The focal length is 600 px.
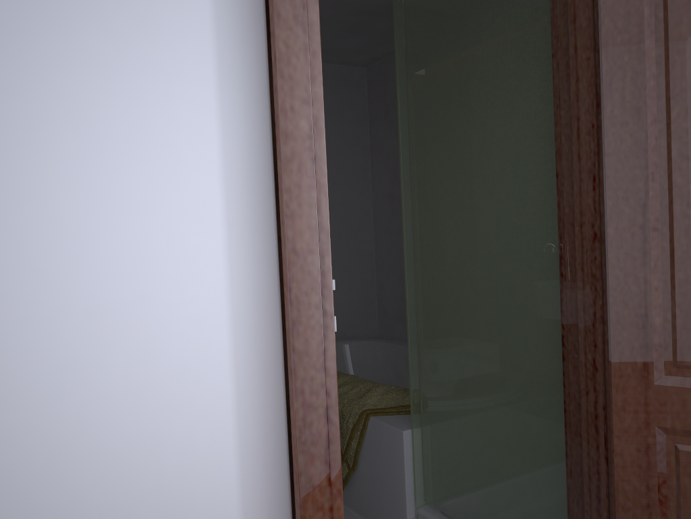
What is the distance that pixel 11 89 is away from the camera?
30.7 inches

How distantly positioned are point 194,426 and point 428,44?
1557 mm

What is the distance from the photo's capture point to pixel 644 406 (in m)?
1.27

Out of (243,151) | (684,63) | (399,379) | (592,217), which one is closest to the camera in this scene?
(243,151)

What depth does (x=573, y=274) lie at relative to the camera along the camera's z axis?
4.71 ft

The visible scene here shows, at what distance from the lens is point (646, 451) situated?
1275 millimetres

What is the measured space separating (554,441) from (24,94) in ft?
4.92

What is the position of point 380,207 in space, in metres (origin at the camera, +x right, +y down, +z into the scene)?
(0.24, -0.35, 4.11)

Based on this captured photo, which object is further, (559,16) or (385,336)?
(385,336)

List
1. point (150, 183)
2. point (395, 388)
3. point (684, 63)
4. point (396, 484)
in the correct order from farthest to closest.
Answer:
point (395, 388), point (396, 484), point (684, 63), point (150, 183)

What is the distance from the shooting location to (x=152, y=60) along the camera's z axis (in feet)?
2.85

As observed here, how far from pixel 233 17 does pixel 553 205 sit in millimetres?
1019

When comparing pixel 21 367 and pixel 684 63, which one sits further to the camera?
pixel 684 63

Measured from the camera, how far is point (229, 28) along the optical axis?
0.92m

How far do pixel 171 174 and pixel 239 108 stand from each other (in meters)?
0.15

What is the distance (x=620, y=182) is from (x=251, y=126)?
2.64ft

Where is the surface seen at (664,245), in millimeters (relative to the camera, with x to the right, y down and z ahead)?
(661, -29, 1241)

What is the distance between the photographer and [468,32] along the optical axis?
184 cm

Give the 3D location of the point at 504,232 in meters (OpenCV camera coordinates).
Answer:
(0.47, -0.08, 1.76)

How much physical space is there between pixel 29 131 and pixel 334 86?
11.2 ft

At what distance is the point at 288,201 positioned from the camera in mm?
919

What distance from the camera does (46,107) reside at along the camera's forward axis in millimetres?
800

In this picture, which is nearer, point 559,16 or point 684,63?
point 684,63
